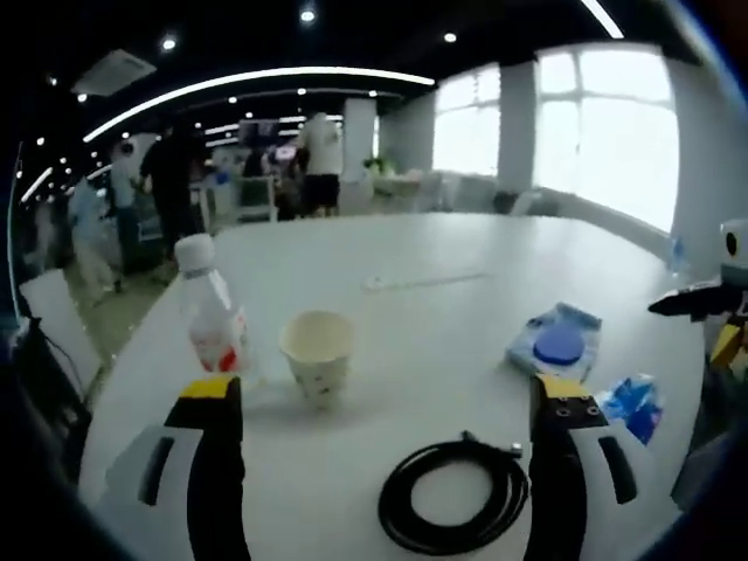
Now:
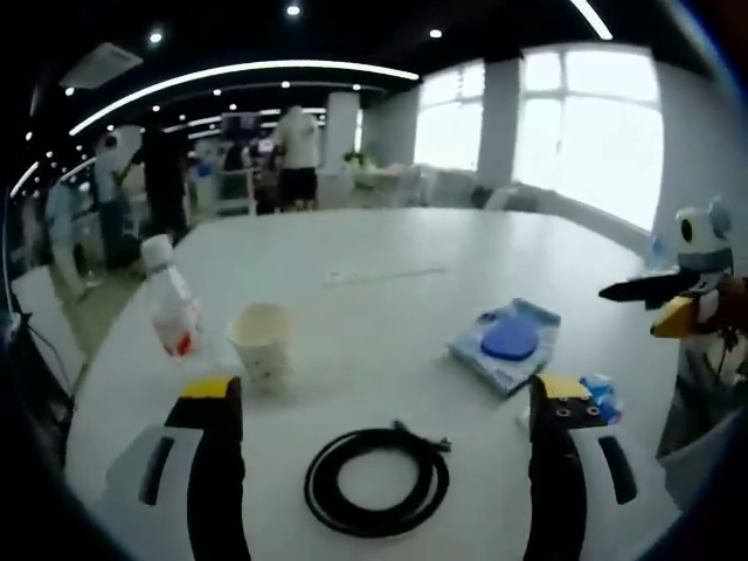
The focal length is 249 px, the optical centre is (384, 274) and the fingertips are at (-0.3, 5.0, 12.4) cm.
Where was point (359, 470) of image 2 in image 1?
[432, 485]
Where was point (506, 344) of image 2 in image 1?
[556, 349]
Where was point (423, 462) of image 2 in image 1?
[496, 472]
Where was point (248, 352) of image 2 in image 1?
[307, 367]
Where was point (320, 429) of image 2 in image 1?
[386, 445]
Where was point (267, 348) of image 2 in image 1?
[331, 363]
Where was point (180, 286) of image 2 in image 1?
[223, 294]
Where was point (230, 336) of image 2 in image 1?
[283, 347]
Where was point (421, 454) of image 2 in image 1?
[493, 464]
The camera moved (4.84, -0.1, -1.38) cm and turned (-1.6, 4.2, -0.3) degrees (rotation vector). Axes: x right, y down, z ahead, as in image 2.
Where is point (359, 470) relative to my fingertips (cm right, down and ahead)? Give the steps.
In image 1: (432, 485)
Lens distortion: too large to triangulate
Depth by eye ≈ 16.7 cm
Right of the camera ≈ -2.2 cm
Down from the camera ≈ 17.1 cm
From the fingertips = (right, down, depth) − fingertips = (-2.2, 17.1, 16.7) − (-0.3, 5.0, 12.4) = (-1.9, 12.1, 4.3) cm
Between the fingers? no
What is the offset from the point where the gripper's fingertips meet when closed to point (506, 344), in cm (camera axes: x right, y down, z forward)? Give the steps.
In image 1: (556, 349)
Lens distortion: too large to triangulate
Depth by eye ≈ 31.1 cm
Right of the camera ≈ 17.2 cm
Down from the camera ≈ 9.8 cm
From the fingertips = (right, down, depth) − fingertips = (17.2, 9.8, 31.1) − (-0.3, 5.0, 12.4) = (17.5, 4.8, 18.7) cm
Between the fingers? no
